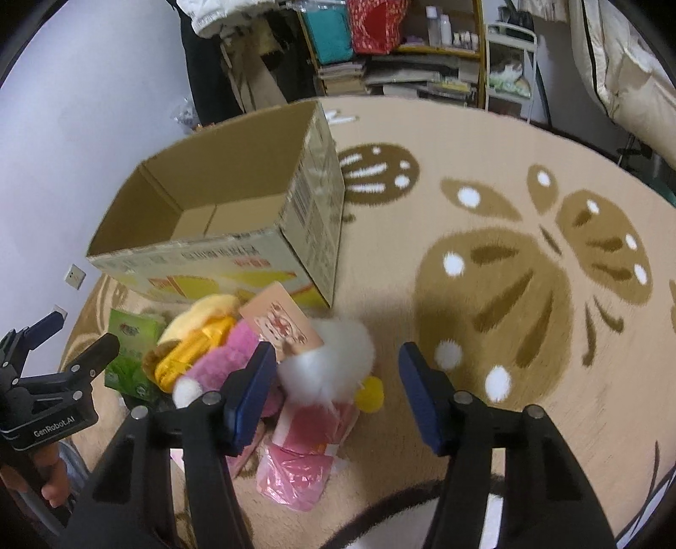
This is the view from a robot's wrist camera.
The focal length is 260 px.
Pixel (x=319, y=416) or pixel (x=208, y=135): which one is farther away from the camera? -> For pixel (x=319, y=416) versus pixel (x=208, y=135), the deeper object is pixel (x=208, y=135).
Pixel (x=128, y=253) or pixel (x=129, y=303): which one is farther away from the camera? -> For pixel (x=128, y=253) versus pixel (x=129, y=303), the deeper object is pixel (x=129, y=303).
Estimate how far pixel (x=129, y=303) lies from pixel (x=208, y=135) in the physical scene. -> distance from pixel (x=208, y=135) to pixel (x=129, y=303) is roughly 25.0 centimeters
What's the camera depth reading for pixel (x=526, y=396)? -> As far as I can tell, pixel (x=526, y=396) is 14.4 centimeters from the camera.
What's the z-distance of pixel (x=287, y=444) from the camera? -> The distance from the camera to pixel (x=287, y=444) is 15.1 centimeters.
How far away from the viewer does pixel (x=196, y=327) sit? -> As far as I can tell, pixel (x=196, y=327) is 15.5 centimeters from the camera.
